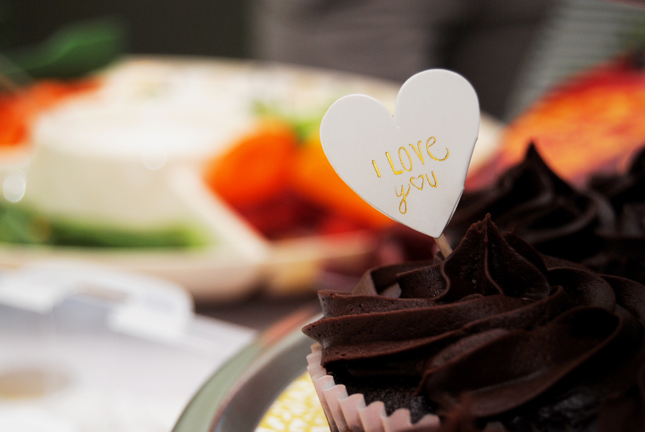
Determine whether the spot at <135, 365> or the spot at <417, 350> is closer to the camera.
The spot at <417, 350>.
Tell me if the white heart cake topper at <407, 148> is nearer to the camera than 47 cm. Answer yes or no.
Yes.
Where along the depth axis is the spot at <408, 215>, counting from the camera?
20.1 cm.
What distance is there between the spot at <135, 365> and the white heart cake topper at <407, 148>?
13.6 cm.
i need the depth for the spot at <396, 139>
19.8 cm.
